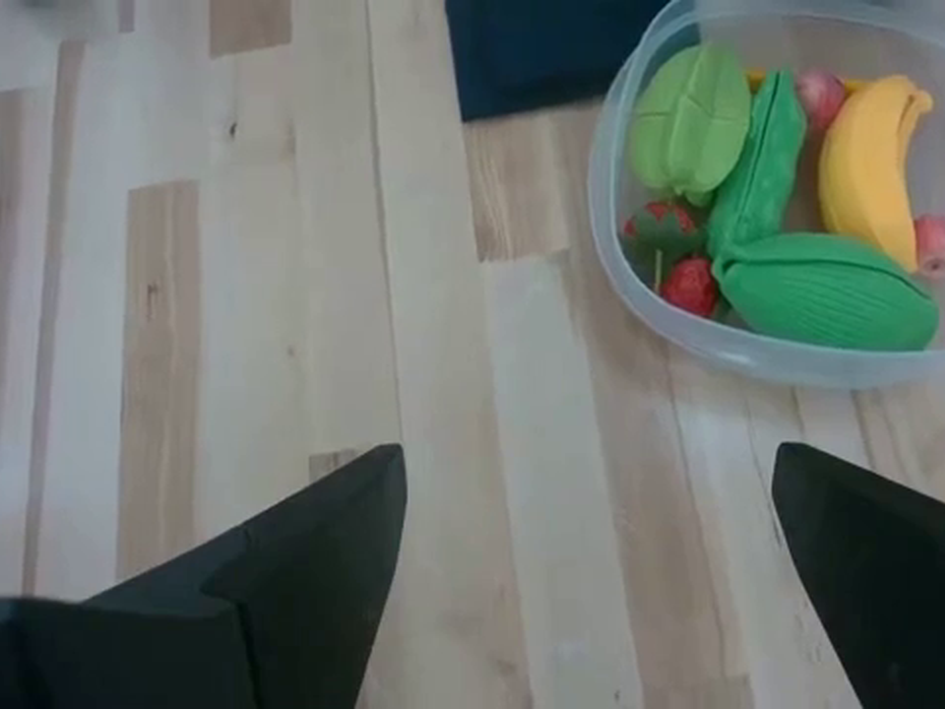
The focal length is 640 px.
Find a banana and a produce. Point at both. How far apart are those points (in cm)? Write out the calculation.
Banana: pixel (865, 195), depth ≈ 26.7 cm
Produce: pixel (690, 127), depth ≈ 26.8 cm
Difference across the image ≈ 7.9 cm
Depth difference = 26.8 − 26.7 = 0.1 cm
Total distance = √(difference across the image² + depth difference²) = √(7.9² + 0.1²) = 7.9 cm
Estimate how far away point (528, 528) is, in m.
0.278
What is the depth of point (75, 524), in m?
0.290
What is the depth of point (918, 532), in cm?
7.2
